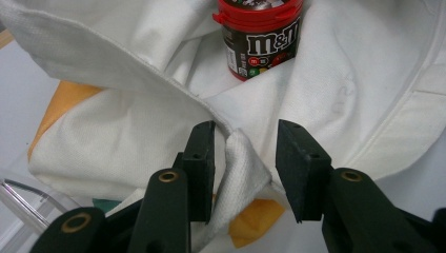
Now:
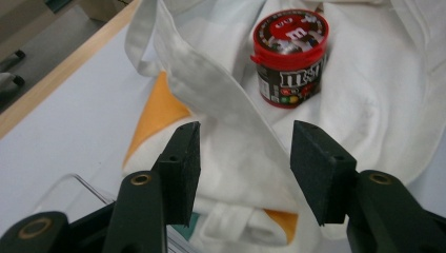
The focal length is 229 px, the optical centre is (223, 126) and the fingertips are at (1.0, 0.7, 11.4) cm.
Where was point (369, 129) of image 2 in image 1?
[345, 108]
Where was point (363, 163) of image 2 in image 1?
[334, 150]
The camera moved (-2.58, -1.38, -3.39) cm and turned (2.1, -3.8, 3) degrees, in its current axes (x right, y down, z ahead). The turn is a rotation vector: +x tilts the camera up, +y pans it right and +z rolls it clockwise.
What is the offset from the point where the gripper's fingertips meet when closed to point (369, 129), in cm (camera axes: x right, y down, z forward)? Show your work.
In image 1: (345, 108)
Lens distortion: small
Without the rotation = (345, 108) rotated by (-2.1, 3.8, -3) degrees = (364, 109)
Parallax in y = 109 − 129 = -20 px
Pixels from centre = 109 − 126 = -17 px
Depth = (focal length × move down − pixels from centre × move ahead) / parallax = (229 × (-1.38) − (-17) × (-3.39)) / (-20) = (-316.02 − 57.63) / (-20) = -373.65 / (-20) = 18.7 cm
Right of the camera ≈ 12.1 cm
Down from the camera ≈ 0.2 cm
Offset = (right, down, depth) − fingertips = (12.1, 0.2, 18.7) − (1.0, 0.7, 11.4) = (11.1, -0.5, 7.3) cm
Between the fingers? no
